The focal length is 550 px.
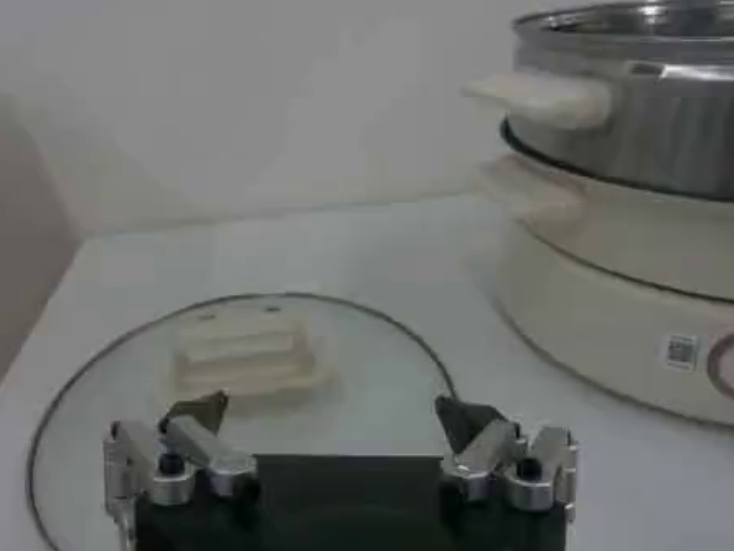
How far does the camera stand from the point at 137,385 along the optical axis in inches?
15.56

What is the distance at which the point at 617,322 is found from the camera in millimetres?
356

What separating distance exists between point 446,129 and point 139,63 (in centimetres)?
35.2

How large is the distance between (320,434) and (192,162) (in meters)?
0.392

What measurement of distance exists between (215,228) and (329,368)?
0.301 m

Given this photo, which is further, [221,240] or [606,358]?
[221,240]

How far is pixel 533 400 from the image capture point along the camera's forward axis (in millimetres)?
384

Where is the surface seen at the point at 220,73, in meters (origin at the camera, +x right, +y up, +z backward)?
(-0.160, 0.220, -0.575)

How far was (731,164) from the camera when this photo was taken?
0.284 m

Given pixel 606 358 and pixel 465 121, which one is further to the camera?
pixel 465 121

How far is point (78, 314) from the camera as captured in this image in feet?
1.598

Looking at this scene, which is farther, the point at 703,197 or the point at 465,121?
the point at 465,121

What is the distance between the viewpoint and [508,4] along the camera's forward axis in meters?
0.596

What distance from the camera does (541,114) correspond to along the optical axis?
31.0cm

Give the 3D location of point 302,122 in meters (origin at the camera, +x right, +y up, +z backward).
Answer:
(-0.075, 0.175, -0.617)

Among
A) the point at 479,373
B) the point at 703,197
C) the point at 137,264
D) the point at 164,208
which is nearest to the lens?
the point at 703,197

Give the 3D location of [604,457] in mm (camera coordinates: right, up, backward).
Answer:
(140, -109, -341)

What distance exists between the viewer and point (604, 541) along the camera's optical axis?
11.60 inches

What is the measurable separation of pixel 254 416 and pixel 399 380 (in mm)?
107

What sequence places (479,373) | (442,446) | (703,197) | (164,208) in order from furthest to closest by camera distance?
(164,208)
(479,373)
(442,446)
(703,197)

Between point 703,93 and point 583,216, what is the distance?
0.298 ft

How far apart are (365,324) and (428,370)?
0.245ft

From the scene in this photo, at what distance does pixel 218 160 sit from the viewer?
0.621m
